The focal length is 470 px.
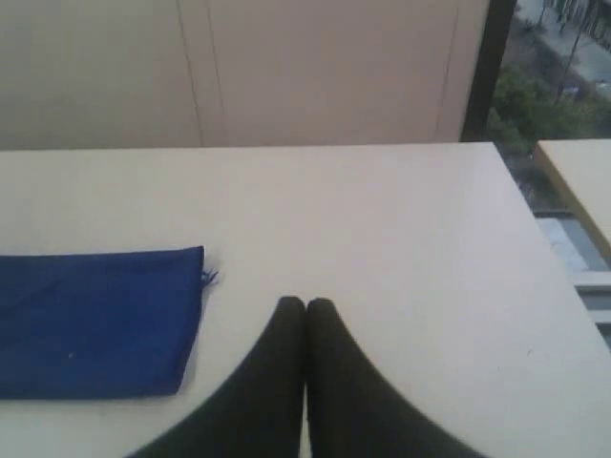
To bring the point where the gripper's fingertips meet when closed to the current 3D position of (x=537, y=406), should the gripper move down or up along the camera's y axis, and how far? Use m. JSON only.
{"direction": "down", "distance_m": 0.138}

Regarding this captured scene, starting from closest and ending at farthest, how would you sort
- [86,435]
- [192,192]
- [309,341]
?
[309,341], [86,435], [192,192]

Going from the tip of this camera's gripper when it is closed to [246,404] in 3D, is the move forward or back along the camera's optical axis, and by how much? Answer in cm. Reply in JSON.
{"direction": "back", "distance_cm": 4.9}

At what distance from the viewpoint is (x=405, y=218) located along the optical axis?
610 millimetres

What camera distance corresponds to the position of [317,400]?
0.077 meters

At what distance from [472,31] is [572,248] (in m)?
1.066

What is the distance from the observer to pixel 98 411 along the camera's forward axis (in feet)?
1.361

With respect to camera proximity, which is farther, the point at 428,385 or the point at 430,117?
the point at 430,117

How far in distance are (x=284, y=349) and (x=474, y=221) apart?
558 mm

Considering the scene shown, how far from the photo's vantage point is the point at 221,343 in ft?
1.533

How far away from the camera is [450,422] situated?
1.307 ft

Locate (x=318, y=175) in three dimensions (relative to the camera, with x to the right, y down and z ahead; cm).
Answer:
(2.1, -5.0, 69.5)

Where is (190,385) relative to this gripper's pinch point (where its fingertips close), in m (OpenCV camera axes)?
(-0.103, 0.130, 0.312)

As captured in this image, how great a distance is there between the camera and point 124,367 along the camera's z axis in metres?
0.428

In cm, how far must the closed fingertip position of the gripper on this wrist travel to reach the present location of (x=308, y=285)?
40.7

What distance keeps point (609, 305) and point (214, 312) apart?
4.411ft

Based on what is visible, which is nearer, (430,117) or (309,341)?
(309,341)

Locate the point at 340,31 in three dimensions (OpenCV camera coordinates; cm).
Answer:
(5.8, -28.5, 75.9)

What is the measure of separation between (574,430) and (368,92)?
1.957ft

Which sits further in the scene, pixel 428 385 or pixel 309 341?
pixel 428 385

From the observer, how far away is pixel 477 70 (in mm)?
816

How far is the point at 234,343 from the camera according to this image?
1.532 feet

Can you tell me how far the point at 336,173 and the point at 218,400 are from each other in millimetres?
632

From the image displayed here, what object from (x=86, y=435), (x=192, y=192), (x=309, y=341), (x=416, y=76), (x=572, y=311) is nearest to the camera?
(x=309, y=341)

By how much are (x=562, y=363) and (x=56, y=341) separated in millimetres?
480

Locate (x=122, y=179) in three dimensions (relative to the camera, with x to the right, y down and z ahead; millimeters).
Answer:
(-268, -43, 699)

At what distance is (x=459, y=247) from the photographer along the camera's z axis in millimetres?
566
